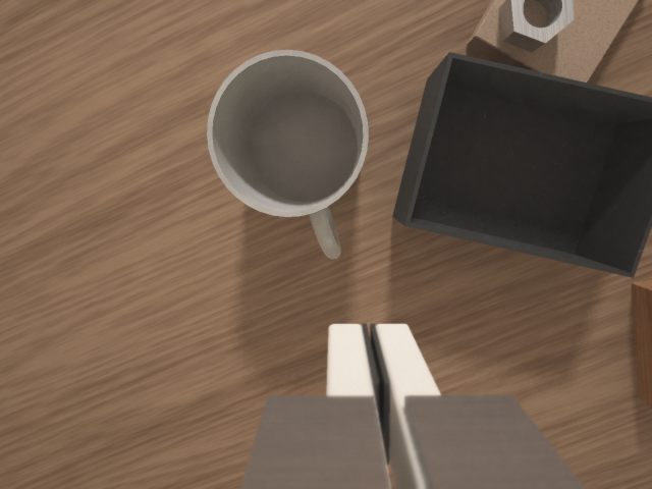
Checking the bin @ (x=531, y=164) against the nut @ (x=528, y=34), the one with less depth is the nut.
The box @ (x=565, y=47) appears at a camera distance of 29 centimetres.
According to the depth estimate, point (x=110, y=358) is 36 centimetres from the camera.
